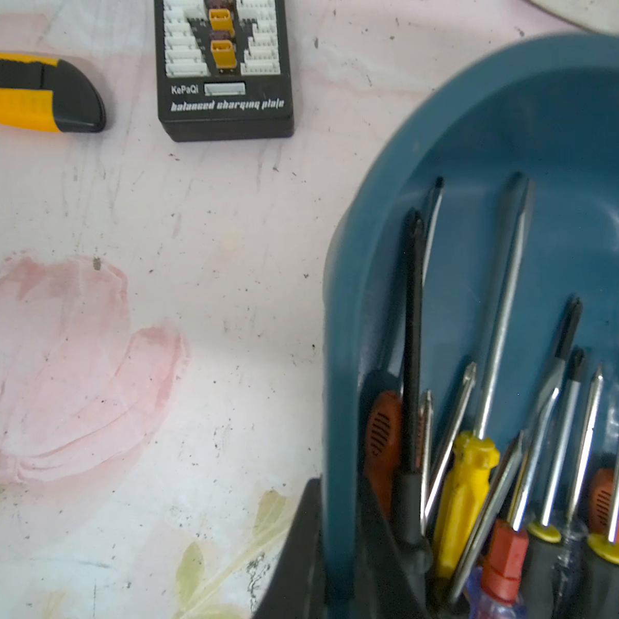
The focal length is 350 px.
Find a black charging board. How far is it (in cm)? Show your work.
Location: (232, 101)
Opposite edges: (157, 71), (289, 66)
Size in pixels = sqrt((289 - 157)^2 + (71 - 66)^2) = 132 px
Actual size: about 6.8 cm
Distance = focal length * actual size / size in pixels = 350 * 6.8 / 132 = 18.0 cm
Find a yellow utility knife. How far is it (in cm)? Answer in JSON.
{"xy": [36, 93], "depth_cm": 17.5}
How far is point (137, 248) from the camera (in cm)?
18.7
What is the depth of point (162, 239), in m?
0.188
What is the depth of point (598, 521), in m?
0.136
